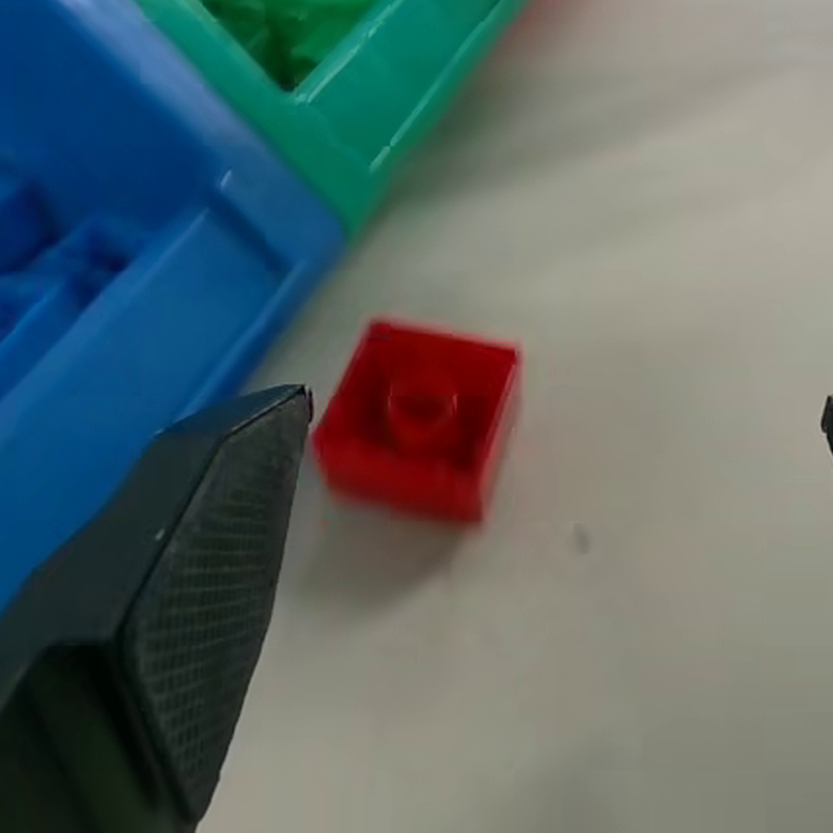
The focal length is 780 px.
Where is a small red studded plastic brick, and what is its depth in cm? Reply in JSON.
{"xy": [412, 432], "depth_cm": 14.9}
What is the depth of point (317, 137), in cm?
16.9
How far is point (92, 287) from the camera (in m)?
0.17
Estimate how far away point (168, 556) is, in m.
0.06
